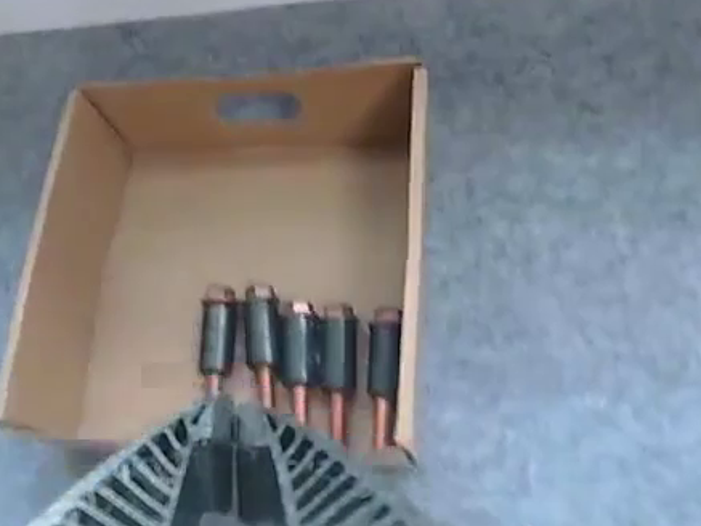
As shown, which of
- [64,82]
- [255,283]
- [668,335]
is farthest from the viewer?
[64,82]

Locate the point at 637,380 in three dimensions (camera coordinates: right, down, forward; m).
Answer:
(0.133, 0.055, 0.338)

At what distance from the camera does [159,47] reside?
491 mm

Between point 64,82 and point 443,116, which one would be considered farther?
point 64,82

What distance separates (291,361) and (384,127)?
0.14 meters

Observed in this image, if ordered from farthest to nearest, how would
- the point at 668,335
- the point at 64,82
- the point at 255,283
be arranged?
the point at 64,82, the point at 255,283, the point at 668,335

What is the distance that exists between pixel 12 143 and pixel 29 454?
0.21 metres

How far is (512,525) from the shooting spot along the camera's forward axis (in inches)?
12.93

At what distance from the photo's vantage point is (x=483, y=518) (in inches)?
13.07

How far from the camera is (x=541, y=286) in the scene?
36.2cm

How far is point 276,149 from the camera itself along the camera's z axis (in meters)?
0.43

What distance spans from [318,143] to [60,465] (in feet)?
0.75

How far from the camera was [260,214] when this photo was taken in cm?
41.6

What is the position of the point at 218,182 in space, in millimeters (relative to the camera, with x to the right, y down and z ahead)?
(-78, -48, 430)

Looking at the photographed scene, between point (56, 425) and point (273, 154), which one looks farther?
point (273, 154)

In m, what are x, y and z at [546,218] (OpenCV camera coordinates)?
(0.100, -0.022, 0.374)

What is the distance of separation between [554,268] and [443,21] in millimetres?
169

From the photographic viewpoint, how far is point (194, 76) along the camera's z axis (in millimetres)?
473

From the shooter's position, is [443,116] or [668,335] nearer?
[668,335]

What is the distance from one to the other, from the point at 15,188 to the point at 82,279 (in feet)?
0.40

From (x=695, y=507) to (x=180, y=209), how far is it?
0.31m

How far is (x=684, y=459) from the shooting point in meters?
0.32

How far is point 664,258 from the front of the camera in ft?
1.16
